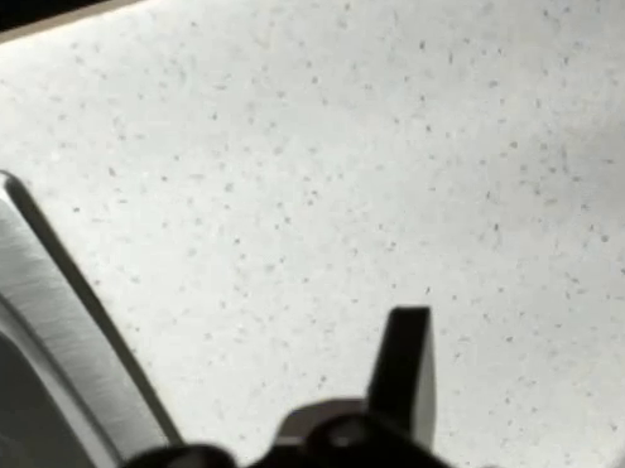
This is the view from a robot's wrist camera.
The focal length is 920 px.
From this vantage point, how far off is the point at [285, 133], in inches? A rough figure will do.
14 inches
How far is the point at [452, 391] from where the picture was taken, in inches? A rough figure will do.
15 inches
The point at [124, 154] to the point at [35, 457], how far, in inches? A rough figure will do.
14 inches
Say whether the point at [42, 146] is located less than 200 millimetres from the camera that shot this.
no
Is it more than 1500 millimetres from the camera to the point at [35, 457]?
no
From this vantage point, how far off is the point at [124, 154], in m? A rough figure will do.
0.37 metres
